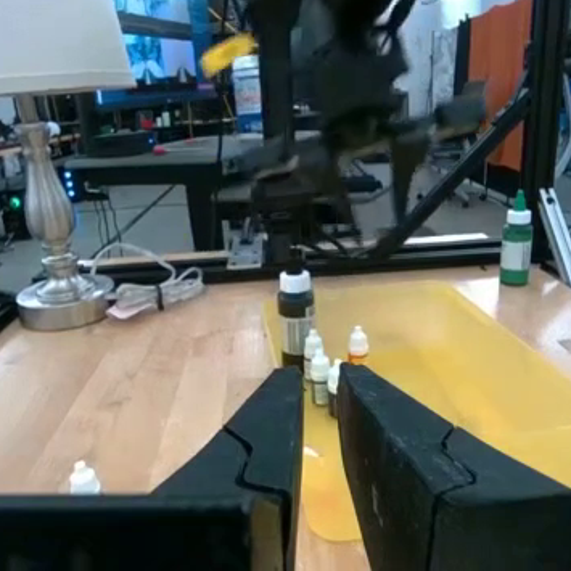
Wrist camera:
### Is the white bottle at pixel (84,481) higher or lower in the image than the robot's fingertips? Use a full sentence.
In the image, the white bottle at pixel (84,481) appears lower than the robot's fingertips.

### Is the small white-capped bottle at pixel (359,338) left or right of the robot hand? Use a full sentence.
From the hand's current position, the small white-capped bottle at pixel (359,338) is to the right.

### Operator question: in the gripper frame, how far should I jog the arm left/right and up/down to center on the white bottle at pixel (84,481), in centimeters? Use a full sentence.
To center the white bottle at pixel (84,481) on the tool axis, the gripper moves 12.6 cm to the left and 17.4 cm down.

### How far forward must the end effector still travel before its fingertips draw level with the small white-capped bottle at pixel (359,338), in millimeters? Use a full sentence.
Projected onto the approach axis, the distance from the fingertips to the small white-capped bottle at pixel (359,338) comes to 325 mm.

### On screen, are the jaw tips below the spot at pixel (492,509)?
No.

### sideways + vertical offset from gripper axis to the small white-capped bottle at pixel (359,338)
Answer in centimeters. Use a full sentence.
The alignment correction needed for the small white-capped bottle at pixel (359,338) in gripper coordinates is 7.3 cm to the right and 14.7 cm down.

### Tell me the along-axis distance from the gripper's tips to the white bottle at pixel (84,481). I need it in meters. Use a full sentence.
The approach depth from the fingertips to the white bottle at pixel (84,481) is about 0.171 m.

